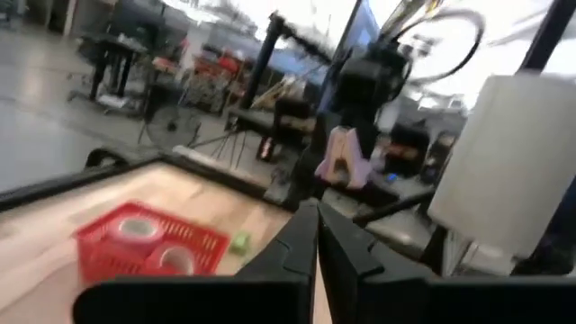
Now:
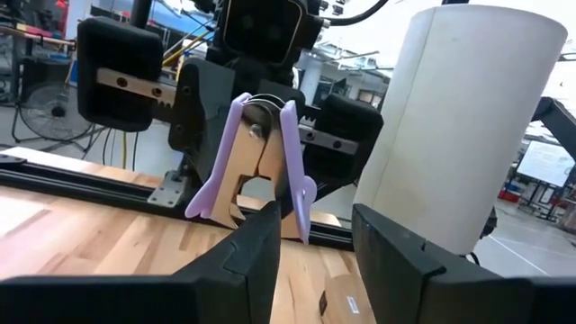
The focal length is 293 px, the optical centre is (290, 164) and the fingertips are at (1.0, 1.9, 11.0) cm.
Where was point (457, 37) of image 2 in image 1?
[520, 99]
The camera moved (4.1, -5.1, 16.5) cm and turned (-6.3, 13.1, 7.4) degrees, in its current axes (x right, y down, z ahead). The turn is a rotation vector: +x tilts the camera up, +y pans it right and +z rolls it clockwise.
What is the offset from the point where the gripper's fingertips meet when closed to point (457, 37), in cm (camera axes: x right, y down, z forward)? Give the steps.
In image 1: (520, 99)
Lens distortion: small
Corrected for the turn = (520, 99) rotated by (6.3, -13.1, -7.4) degrees = (422, 53)
Parallax in x = 422 − 457 = -35 px
Pixels from centre = 422 − 290 = 132 px
Depth = (focal length × move right − pixels from centre × move ahead) ÷ parallax = (293 × 4.1 − 132 × 16.5) ÷ (-35) = (1201.3 − 2178) ÷ (-35) = -976.7 ÷ (-35) = 27.9 cm
Right of the camera ≈ 16.1 cm
Down from the camera ≈ -12.3 cm
From the fingertips = (right, down, depth) − fingertips = (16.1, -12.3, 27.9) − (1.0, 1.9, 11.0) = (15.1, -14.2, 16.9) cm
Between the fingers? no
